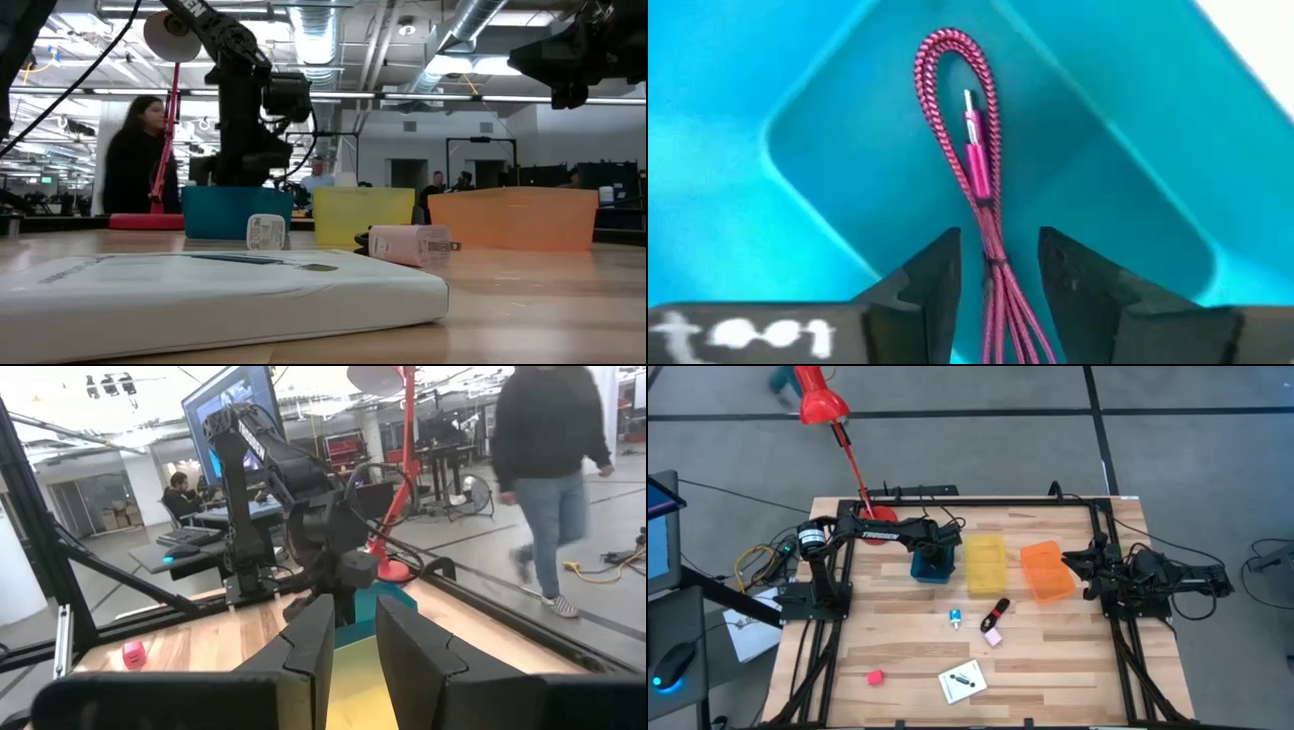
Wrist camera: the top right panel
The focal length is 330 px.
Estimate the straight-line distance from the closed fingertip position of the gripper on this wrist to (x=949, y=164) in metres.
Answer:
0.041

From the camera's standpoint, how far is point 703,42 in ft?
0.439

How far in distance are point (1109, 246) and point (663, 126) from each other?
20.1cm

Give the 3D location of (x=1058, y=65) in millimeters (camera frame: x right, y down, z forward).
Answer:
(32, -44, 121)

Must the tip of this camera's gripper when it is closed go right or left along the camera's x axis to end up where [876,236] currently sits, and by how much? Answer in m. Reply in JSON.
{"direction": "left", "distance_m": 0.052}

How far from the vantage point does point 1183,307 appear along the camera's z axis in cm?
5.7

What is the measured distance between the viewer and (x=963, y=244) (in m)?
0.138

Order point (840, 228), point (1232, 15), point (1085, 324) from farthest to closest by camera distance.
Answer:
point (840, 228) → point (1232, 15) → point (1085, 324)

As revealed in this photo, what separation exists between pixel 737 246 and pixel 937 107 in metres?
0.116

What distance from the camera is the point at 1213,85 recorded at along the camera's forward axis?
116 mm

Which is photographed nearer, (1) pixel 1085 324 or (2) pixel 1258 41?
(1) pixel 1085 324

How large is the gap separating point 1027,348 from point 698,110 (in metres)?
0.173

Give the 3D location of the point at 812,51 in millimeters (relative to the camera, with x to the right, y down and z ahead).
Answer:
(-64, -53, 129)

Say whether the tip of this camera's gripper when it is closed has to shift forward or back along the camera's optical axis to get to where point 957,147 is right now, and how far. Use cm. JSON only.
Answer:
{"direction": "forward", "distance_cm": 1.8}

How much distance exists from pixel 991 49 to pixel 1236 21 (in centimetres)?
8.5

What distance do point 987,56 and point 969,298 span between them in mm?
99

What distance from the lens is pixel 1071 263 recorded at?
0.080 metres

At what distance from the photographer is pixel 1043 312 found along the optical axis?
5.52 inches

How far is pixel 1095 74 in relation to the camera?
0.121 meters

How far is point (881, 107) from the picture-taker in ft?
0.430

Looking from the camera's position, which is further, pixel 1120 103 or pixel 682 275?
pixel 682 275

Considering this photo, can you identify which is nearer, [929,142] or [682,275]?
[929,142]

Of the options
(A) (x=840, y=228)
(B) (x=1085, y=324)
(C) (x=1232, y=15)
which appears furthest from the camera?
(A) (x=840, y=228)

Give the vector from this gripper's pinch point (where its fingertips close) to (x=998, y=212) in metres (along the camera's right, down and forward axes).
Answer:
(0.000, -0.008, 0.016)

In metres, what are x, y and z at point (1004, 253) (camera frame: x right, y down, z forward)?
(0.012, 0.027, 0.128)

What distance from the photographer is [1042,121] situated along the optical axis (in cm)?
12.6
